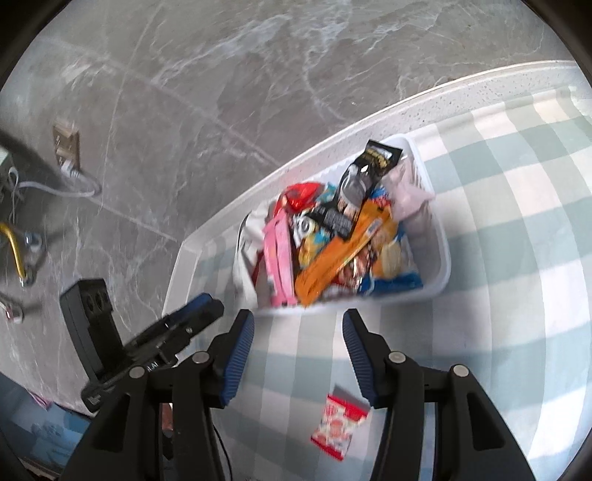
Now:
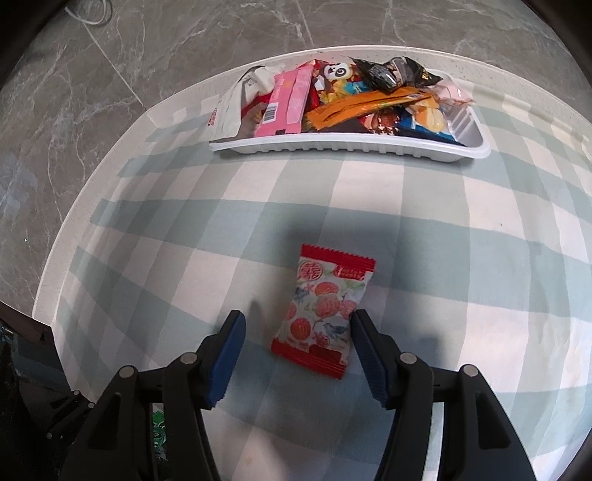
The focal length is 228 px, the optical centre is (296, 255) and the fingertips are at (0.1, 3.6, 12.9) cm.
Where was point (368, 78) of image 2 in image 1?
[328, 228]
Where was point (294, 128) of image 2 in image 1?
[292, 300]
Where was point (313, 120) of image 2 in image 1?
[300, 294]
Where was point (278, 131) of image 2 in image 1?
[283, 303]
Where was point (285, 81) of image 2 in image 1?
[269, 249]
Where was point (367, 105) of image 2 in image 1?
[333, 269]
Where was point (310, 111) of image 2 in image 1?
[298, 278]
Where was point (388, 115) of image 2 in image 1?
[354, 262]
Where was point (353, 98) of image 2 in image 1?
[322, 258]
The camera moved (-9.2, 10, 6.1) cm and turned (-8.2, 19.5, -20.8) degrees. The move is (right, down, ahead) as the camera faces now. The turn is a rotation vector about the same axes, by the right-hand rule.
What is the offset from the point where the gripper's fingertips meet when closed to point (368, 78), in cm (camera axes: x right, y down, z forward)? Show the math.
Match in image 1: (328, 228)
Lens distortion: too large to triangulate
Depth by eye ≈ 14.9 cm
Right of the camera ≈ 6.4 cm
Down from the camera ≈ -15.7 cm
Offset = (right, down, depth) - fingertips = (6.4, -15.7, 14.9) - (0.1, 3.6, 12.9) = (6.3, -19.3, 2.0) cm
Between the fingers? no
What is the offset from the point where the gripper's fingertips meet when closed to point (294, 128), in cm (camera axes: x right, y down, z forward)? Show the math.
Match in image 1: (292, 300)
Lens distortion: too large to triangulate
Depth by eye ≈ 16.5 cm
Right of the camera ≈ -0.2 cm
Down from the camera ≈ -10.4 cm
Offset = (right, down, depth) - fingertips = (-0.2, -10.4, 16.5) - (0.1, 3.6, 12.9) = (-0.3, -14.0, 3.6) cm
Between the fingers? no
